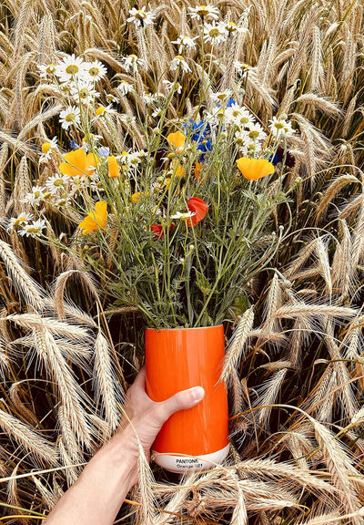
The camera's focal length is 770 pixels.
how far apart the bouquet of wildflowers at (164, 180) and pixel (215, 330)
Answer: 235 mm
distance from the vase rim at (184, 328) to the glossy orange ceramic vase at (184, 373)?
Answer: 65 mm
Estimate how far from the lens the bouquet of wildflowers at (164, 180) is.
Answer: 1152 mm
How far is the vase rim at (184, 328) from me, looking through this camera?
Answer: 1106 mm
